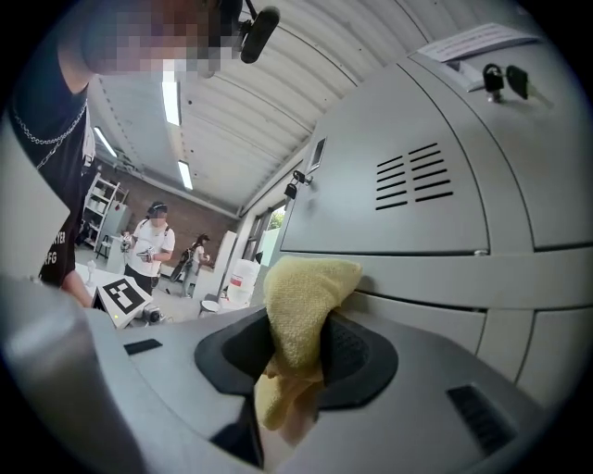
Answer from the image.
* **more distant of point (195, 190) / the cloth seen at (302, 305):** point (195, 190)
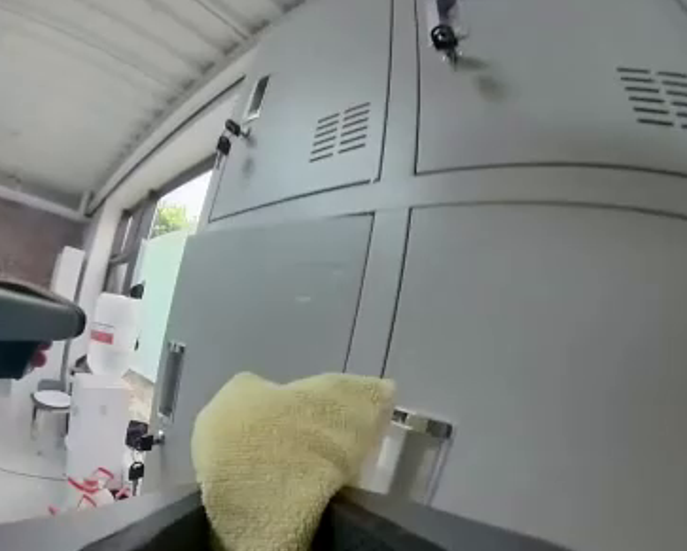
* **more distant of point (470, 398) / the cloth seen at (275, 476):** point (470, 398)
